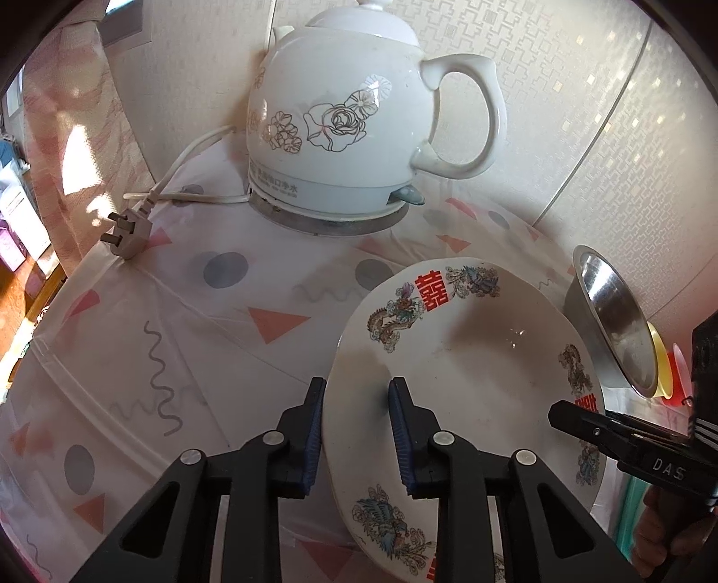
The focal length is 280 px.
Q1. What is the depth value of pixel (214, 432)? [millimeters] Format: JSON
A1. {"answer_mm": 115}

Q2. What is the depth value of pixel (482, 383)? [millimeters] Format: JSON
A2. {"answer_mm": 160}

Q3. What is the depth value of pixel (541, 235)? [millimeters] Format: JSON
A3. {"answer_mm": 300}

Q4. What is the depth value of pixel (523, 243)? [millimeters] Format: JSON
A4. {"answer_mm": 270}

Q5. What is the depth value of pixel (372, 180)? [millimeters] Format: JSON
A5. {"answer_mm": 171}

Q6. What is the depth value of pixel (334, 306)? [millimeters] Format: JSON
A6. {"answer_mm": 170}

